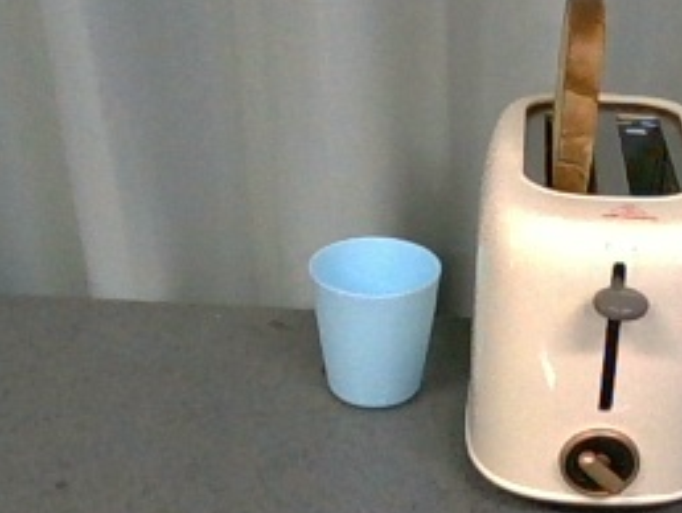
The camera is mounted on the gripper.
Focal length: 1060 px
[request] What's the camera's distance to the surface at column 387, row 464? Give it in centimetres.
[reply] 59.7
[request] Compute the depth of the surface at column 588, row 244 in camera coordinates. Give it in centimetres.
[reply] 47.9
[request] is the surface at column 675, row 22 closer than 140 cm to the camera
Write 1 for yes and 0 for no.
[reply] 1
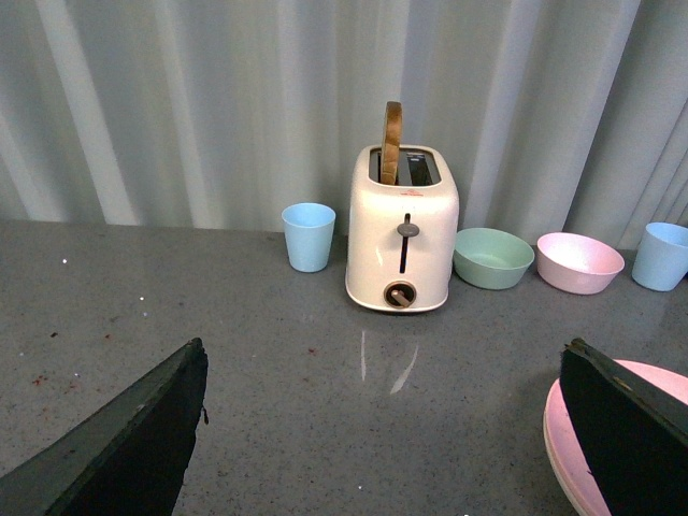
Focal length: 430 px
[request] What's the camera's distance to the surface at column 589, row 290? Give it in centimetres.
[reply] 61.9
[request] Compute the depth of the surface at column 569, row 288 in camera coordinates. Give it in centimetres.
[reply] 62.6
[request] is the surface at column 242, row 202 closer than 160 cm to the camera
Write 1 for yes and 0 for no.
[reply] 1
